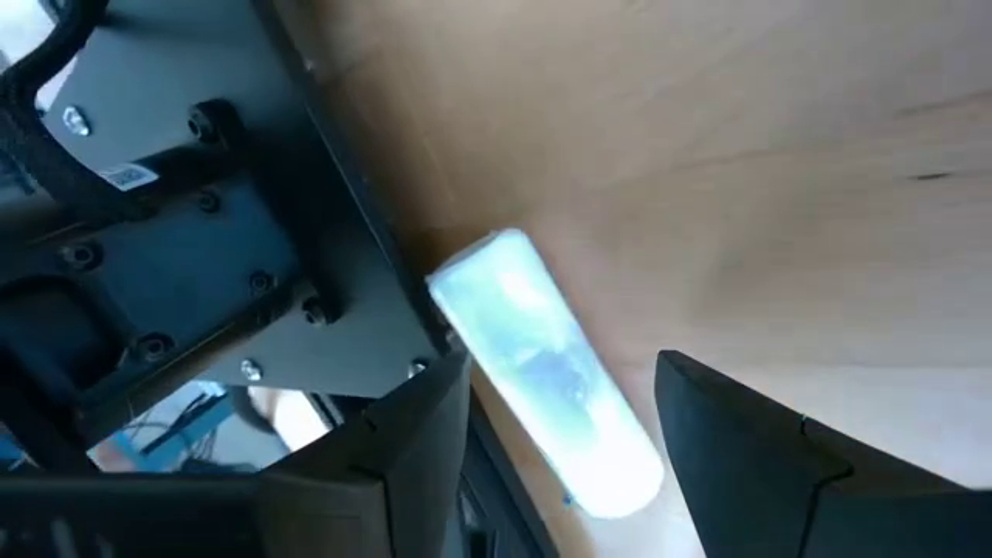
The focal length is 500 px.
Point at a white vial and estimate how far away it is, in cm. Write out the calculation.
Location: (546, 369)
Opposite edges: (468, 248), (629, 513)
Span in the image = √((629 − 468)² + (513 − 248)²) = 310 px
Real span ≈ 7.8 cm
Distance = focal length × real span ÷ span in the image = 500 × 7.8 ÷ 310 = 12.6 cm
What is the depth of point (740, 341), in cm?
11.3
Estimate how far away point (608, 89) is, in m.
0.10
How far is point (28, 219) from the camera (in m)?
0.10
